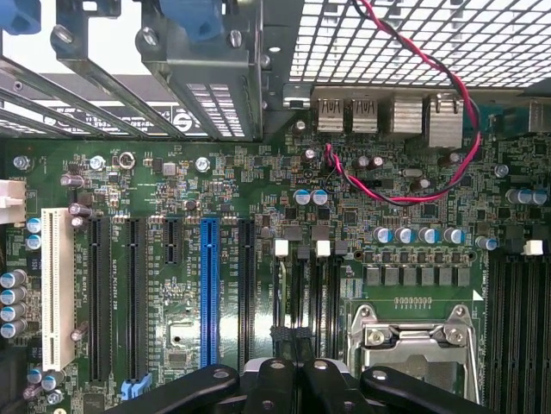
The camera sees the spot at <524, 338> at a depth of 19.8 centimetres.
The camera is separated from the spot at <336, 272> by 19.4 centimetres.
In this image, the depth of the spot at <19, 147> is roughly 18.8 centimetres.
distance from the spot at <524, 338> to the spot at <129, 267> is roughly 23.3 centimetres
